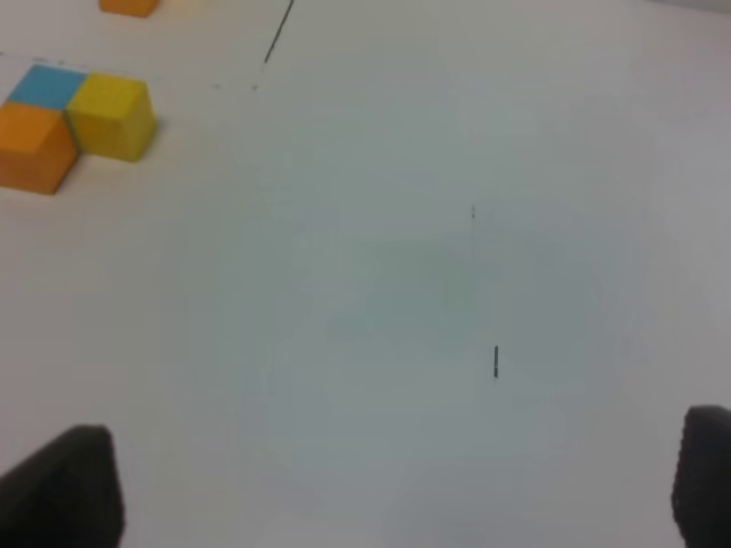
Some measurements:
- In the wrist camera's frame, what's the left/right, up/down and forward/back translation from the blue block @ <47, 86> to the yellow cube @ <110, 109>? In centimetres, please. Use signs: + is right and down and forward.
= +4.7, +1.8, -0.9
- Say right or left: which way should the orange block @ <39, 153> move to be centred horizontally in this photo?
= right
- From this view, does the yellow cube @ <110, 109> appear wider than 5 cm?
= yep
